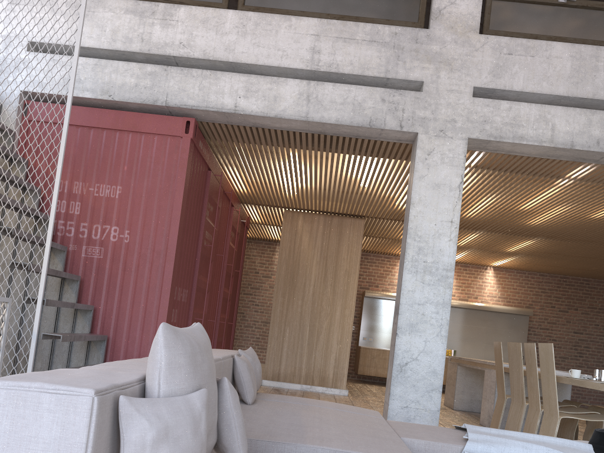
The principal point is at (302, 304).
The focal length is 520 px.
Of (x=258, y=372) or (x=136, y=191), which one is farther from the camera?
(x=136, y=191)

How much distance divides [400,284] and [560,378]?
1.87m

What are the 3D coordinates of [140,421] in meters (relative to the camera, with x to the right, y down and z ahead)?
(-0.46, 0.33, 1.47)

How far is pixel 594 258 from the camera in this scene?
424 inches

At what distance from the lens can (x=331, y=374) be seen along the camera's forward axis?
922 centimetres

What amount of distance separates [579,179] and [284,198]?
456 centimetres

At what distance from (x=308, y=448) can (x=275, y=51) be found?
4555 mm

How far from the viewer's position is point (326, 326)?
30.4 feet

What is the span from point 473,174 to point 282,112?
103 inches

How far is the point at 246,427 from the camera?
2.83 meters

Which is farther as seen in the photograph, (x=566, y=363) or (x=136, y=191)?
(x=566, y=363)

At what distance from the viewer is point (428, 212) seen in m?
5.41

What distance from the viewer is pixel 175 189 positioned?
5627 mm

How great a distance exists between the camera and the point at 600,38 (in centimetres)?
558

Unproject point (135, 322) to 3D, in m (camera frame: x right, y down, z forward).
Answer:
(-1.79, 0.19, 5.55)

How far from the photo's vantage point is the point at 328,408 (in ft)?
12.7

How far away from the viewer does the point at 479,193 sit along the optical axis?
7365mm

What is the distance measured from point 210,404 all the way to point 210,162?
5335 mm

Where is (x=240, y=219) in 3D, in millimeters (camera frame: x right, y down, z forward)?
(-1111, -1528, 9327)

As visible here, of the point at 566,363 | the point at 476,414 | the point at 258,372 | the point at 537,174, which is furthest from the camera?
the point at 566,363

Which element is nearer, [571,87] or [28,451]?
[28,451]

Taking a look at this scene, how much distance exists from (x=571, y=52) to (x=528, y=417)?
3.88m

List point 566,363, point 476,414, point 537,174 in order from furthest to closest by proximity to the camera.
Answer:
point 566,363 → point 476,414 → point 537,174
